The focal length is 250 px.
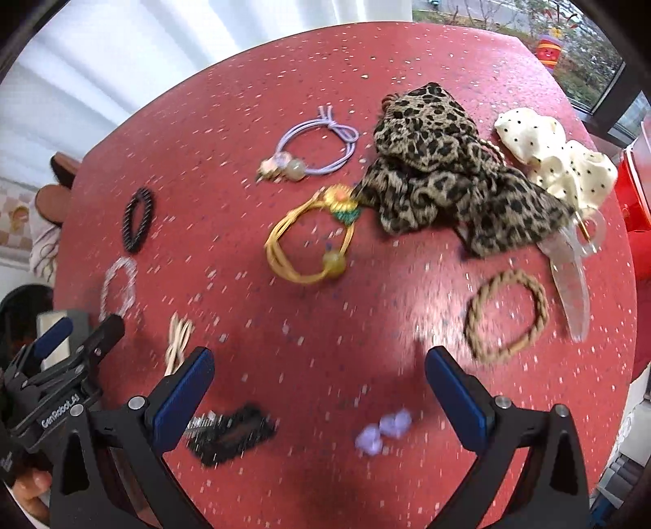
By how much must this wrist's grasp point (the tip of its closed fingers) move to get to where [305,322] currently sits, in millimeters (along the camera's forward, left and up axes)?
(12, 9, 12)

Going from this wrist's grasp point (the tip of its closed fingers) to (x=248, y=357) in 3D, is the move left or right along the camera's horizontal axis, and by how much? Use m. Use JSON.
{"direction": "left", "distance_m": 0.045}

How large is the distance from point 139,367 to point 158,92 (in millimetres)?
390

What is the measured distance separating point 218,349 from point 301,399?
2.51 inches

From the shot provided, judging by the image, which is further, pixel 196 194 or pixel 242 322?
pixel 196 194

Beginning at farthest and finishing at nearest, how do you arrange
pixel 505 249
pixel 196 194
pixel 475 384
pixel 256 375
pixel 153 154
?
1. pixel 153 154
2. pixel 196 194
3. pixel 256 375
4. pixel 505 249
5. pixel 475 384

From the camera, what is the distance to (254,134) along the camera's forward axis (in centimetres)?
16.9

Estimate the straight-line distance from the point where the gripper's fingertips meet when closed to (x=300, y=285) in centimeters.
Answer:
3.7

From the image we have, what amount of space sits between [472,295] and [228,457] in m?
0.190

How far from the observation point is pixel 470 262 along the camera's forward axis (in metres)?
0.123

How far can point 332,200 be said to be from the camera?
0.138 m

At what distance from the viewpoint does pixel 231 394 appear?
146 millimetres

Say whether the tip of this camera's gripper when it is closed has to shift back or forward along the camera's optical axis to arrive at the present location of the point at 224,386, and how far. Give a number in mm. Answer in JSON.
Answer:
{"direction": "forward", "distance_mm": 19}

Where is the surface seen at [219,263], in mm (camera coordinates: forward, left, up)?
(159, 67, 10)

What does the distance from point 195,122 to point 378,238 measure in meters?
0.212

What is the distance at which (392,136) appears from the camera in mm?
104

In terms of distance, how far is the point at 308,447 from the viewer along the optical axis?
0.130m

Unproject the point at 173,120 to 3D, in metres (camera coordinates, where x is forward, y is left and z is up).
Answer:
(0.205, 0.164, 0.177)

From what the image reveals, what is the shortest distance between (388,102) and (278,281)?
134mm

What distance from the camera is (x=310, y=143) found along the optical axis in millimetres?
156

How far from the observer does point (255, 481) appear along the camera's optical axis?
134mm

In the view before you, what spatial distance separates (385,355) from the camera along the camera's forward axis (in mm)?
128

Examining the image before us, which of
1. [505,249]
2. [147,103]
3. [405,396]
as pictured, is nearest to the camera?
[505,249]

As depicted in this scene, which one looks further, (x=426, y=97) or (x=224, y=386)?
(x=224, y=386)

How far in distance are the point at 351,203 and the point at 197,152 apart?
0.496 feet

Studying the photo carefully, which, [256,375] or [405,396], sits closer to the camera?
[405,396]

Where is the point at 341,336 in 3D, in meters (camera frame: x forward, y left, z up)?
(0.135, -0.012, -0.032)
